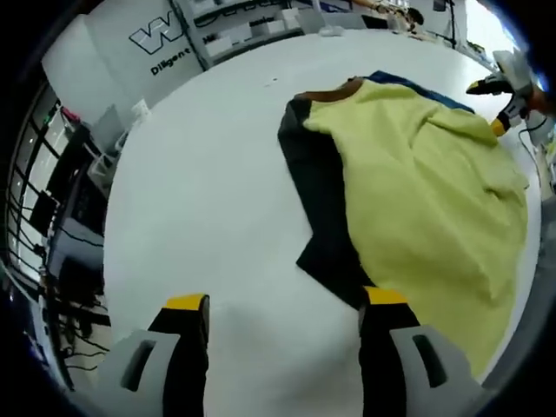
Operator: Quick one: depth of the brown strip @ (335,94)?
(A) 40.8 cm
(B) 12.8 cm
(C) 22.9 cm
(D) 7.2 cm
Robot: (C) 22.9 cm
Operator: Which is nearer in depth, the dark blue template sheet @ (317,188) or the white table @ (208,200)?
(A) the white table
(B) the dark blue template sheet
Robot: (B) the dark blue template sheet
Operator: Determine whether the spot at (392,80) is positioned at a distance of less than 50 cm from the camera.
(A) Yes
(B) No
Robot: (A) Yes
Operator: Estimate, in the real 3D scene, the distance from the dark blue template sheet @ (317,188) to the white table @ (208,200).
(A) 53.2 cm
(B) 12.1 cm
(C) 25.4 cm
(D) 111.5 cm
Robot: (B) 12.1 cm
Operator: For this image, determine the depth of the spot at (273,61).
(A) 206.0 cm
(B) 94.8 cm
(C) 43.6 cm
(D) 20.1 cm
Robot: (C) 43.6 cm
Operator: Find the distance between the spot at (169,287) and the camera.
(A) 15.8 cm
(B) 8.6 cm
Robot: (A) 15.8 cm
